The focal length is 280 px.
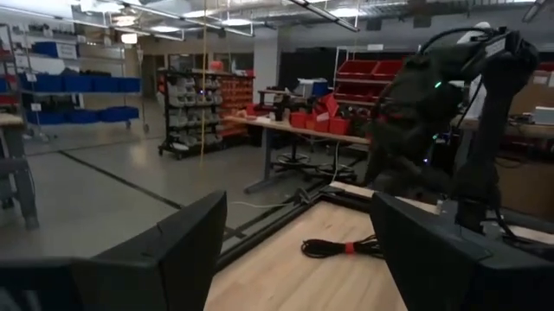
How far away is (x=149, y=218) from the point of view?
2.591m

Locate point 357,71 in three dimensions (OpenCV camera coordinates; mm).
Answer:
(1293, -1429, 4582)

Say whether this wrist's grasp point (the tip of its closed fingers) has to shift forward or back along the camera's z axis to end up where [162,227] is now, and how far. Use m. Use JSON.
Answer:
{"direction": "back", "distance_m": 0.037}

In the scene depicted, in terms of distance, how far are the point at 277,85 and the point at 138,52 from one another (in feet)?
9.543

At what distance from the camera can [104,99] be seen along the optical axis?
17.479ft

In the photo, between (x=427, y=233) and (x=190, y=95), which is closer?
(x=427, y=233)

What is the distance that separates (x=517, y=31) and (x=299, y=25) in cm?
559.8

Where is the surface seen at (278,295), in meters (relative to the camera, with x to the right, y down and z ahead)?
(-0.001, 0.223, 0.451)

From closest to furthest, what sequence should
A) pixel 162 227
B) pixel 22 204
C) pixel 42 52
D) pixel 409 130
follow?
pixel 162 227, pixel 409 130, pixel 22 204, pixel 42 52

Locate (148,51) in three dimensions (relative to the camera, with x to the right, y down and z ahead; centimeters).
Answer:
(-274.0, -224.9, 584.2)

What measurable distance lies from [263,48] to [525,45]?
5682 mm

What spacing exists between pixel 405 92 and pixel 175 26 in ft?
21.107

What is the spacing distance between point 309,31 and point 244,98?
72.40 inches

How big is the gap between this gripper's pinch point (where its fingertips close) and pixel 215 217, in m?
0.036

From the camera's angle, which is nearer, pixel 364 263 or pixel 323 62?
pixel 364 263

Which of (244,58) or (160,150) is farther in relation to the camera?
(244,58)

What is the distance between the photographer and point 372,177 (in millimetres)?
514

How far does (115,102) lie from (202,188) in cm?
344.5

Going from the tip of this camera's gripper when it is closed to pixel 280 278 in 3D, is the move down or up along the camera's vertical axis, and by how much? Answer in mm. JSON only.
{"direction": "down", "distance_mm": 193}

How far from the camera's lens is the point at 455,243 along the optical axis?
2.61 inches

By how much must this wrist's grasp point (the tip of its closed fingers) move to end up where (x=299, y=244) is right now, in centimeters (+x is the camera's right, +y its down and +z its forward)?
(3.3, 16.7, 49.8)

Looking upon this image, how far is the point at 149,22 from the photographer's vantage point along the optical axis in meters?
5.727

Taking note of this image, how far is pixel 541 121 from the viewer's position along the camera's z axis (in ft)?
5.822

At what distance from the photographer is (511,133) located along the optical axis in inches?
71.55

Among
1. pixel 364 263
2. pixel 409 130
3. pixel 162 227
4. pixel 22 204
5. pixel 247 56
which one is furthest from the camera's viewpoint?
pixel 247 56

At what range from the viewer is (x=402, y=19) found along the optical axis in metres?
4.881

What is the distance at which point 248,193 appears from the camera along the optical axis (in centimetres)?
337.7
